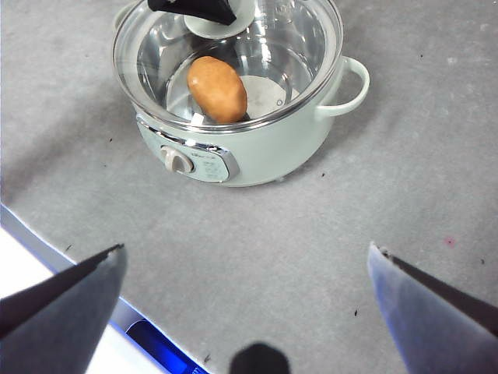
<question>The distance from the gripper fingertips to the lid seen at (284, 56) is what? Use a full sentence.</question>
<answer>The distance separating the lid seen at (284, 56) from the fingertips is 38.7 cm.</answer>
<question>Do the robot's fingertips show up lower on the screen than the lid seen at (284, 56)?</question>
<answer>Yes.</answer>
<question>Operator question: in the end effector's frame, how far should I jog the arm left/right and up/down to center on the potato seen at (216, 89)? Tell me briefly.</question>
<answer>The gripper should go 4.1 cm left and 3.2 cm up.</answer>
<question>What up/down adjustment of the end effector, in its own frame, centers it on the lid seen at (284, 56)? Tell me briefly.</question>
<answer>It's 6.4 cm up in the gripper's frame.</answer>
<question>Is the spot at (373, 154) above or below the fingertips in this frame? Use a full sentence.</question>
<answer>In the frame, the spot at (373, 154) is above the fingertips.</answer>
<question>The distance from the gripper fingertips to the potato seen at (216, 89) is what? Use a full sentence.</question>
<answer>The distance separating the potato seen at (216, 89) from the fingertips is 28.3 cm.</answer>
